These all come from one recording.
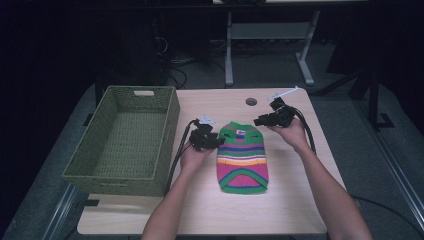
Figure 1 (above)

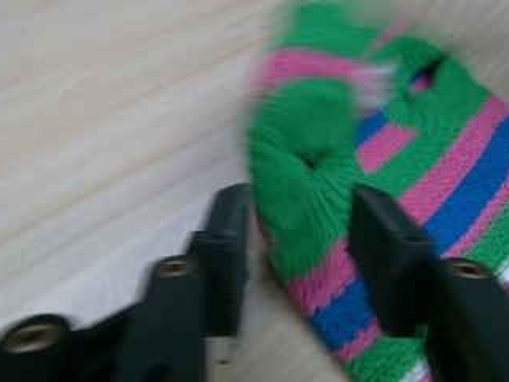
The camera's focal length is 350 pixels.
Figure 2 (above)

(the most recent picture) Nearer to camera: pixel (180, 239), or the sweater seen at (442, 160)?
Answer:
Pixel (180, 239).
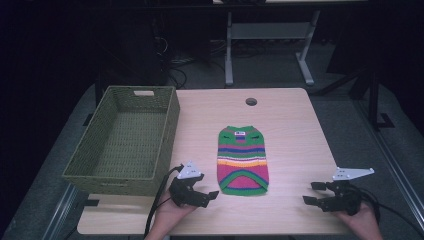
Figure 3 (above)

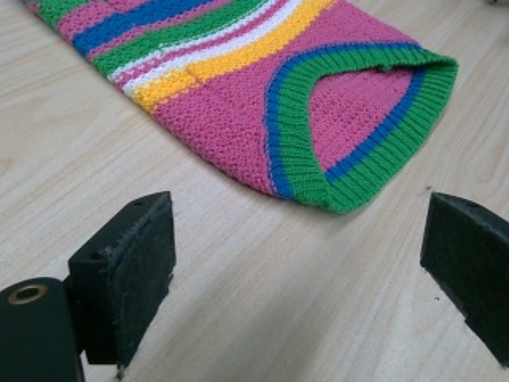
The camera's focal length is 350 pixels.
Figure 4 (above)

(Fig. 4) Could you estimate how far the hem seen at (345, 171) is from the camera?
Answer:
16.3 cm.
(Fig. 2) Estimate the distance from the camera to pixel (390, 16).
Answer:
22.6 cm.
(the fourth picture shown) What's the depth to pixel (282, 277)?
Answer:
13.5 cm.
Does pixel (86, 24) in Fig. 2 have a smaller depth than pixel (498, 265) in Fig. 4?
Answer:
No.
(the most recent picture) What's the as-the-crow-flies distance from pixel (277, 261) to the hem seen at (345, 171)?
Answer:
5.7 cm.
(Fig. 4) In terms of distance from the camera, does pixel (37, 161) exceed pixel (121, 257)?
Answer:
Yes.
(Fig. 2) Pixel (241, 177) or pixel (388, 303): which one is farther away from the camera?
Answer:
Pixel (241, 177).
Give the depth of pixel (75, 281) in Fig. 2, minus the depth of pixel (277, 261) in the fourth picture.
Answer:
-2.0 cm.
